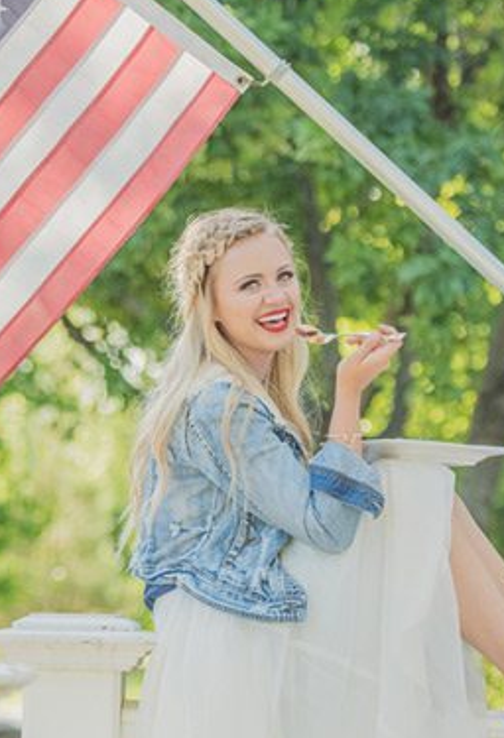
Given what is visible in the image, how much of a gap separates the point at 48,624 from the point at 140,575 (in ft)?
0.92

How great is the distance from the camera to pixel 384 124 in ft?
33.5

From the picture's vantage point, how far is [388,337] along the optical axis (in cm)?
363

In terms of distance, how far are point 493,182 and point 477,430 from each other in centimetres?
178

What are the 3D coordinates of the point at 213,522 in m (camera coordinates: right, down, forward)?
(-0.07, 0.27, 3.56)

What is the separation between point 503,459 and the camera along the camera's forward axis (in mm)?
12219

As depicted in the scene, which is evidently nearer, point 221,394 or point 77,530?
point 221,394

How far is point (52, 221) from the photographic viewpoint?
13.9 feet

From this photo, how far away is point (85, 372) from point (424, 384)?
8.93 ft

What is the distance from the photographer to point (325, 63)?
1044 centimetres

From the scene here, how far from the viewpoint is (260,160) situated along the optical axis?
422 inches

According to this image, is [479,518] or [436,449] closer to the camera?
[436,449]

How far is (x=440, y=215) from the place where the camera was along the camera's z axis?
4.40 meters

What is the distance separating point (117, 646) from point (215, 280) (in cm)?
70

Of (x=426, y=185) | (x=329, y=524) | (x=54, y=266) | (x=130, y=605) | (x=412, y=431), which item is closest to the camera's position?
(x=329, y=524)

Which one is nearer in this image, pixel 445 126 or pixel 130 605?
pixel 445 126

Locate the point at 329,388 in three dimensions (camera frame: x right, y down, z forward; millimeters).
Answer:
(489, 124, 12695)

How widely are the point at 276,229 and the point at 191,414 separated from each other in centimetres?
46

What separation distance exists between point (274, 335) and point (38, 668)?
29.5 inches

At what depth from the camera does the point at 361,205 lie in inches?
442

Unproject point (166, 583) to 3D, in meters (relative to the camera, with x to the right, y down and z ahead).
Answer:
(-0.15, 0.38, 3.54)

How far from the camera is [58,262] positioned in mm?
4244

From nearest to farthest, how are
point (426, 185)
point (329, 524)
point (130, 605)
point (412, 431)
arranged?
point (329, 524) < point (426, 185) < point (412, 431) < point (130, 605)
